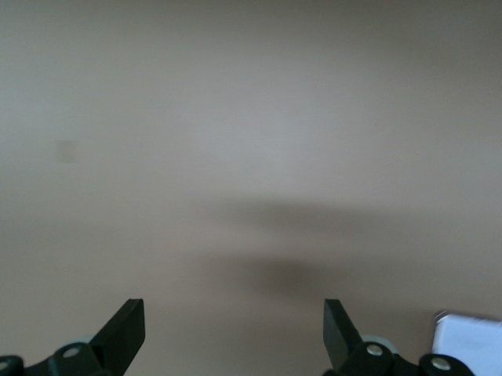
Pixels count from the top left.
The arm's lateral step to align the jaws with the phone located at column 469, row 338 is 10 inches right.
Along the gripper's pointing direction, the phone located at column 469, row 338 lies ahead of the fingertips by 7 inches.
